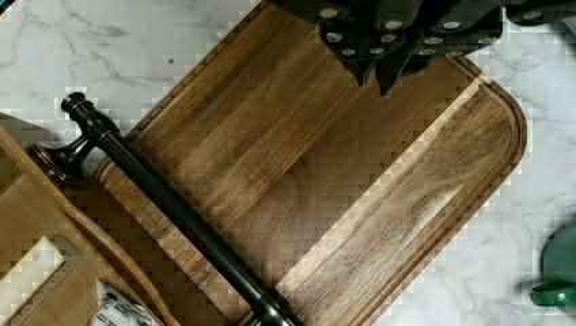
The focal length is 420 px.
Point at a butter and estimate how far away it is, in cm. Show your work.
Position in the image: (27, 270)
Edges: (15, 265), (46, 294)
Span in the image = sqrt((46 - 15)^2 + (294 - 265)^2) = 42 px
Physical span ≈ 4.0 cm
Depth = focal length * physical span / span in the image = 420 * 4.0 / 42 = 40.0 cm
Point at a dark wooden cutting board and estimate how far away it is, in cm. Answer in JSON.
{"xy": [326, 177], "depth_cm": 42.6}
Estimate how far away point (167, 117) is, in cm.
45.7
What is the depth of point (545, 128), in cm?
41.9
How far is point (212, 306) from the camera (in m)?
0.408
